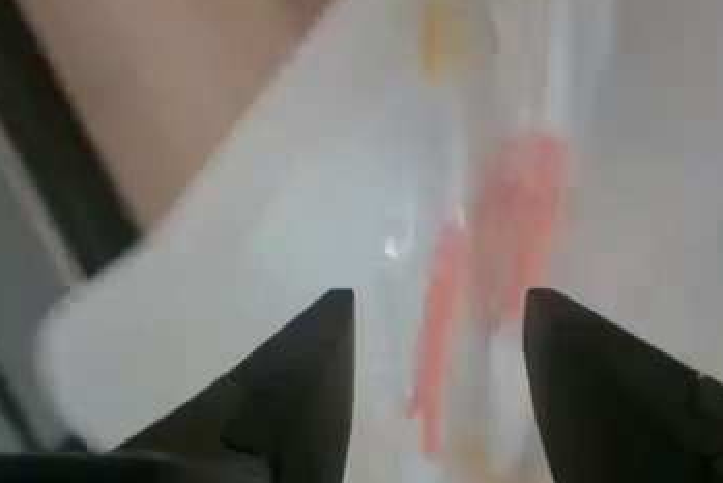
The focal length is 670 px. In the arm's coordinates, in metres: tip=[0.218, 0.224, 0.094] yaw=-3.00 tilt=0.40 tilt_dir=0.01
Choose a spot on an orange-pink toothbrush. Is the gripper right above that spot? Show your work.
Orange-pink toothbrush: at (521, 206)
Going straight down, the gripper lands at: (553, 178)
Error right in the image ≈ -0.008 m
Error up in the image ≈ -0.009 m
Image right, in the arm's axes = (cos(yaw), sin(yaw)) = (cos(-3.00), sin(-3.00)) = (-0.990, -0.141)
Image up, in the arm's axes = (-sin(yaw), cos(yaw)) = (0.141, -0.990)
Move = error right × image right + error up × image up = -0.008 × (-0.990, -0.141) + (-0.009) × (0.141, -0.990) = (0.007, 0.010) m
Target = tip + move = (0.218, 0.224) + (0.007, 0.010) = (0.225, 0.234) m
Distance to move = √(0.007² + 0.010²) = 0.012 m
Lined up (within 0.02 m)? 0.012 < 0.02, so yes
